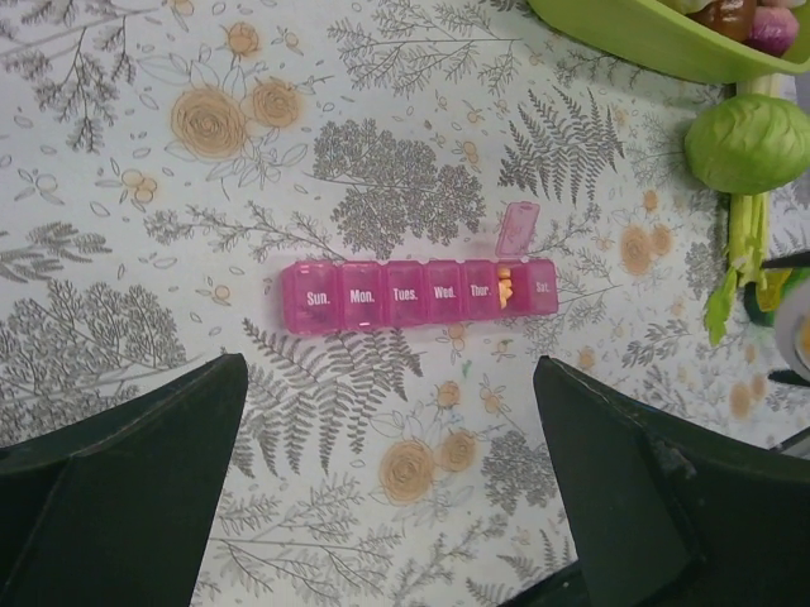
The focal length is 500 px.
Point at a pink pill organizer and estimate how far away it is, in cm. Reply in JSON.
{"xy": [349, 296], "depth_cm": 27.9}
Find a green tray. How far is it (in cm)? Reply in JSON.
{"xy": [642, 32], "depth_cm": 38.1}
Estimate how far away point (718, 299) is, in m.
0.50
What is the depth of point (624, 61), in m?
0.45
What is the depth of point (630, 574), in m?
0.09
